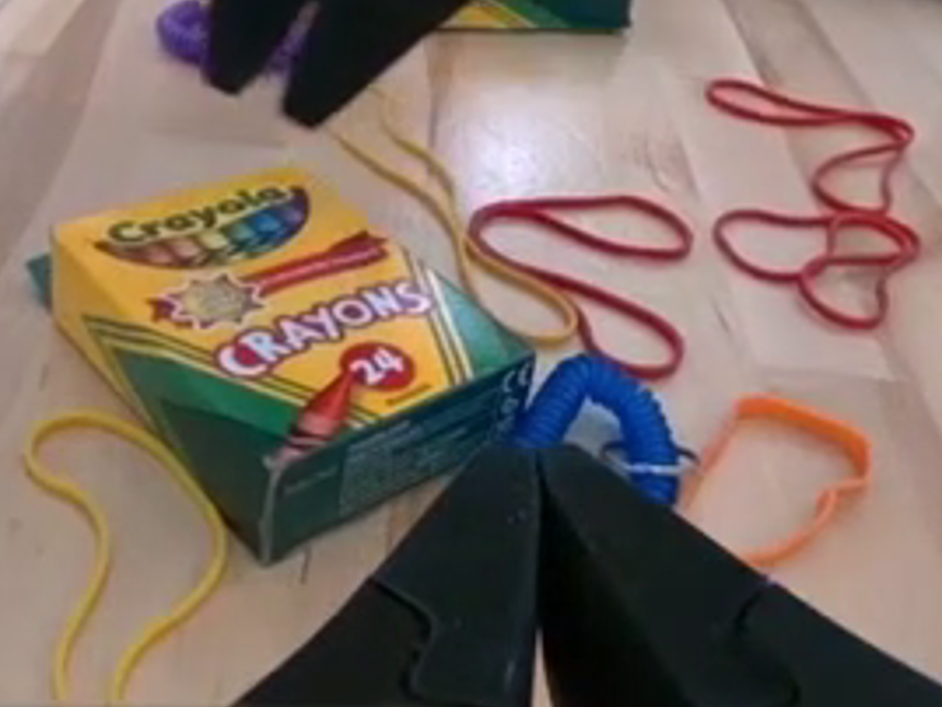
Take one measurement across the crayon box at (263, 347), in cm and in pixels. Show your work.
True span ~ 7.0 cm
Edge pixels: (161, 435), (387, 242)
Apparent span = sqrt((387 - 161)**2 + (435 - 242)**2) = 297 px
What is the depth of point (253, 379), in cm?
23.1
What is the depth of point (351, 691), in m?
0.062
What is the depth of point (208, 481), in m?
0.240
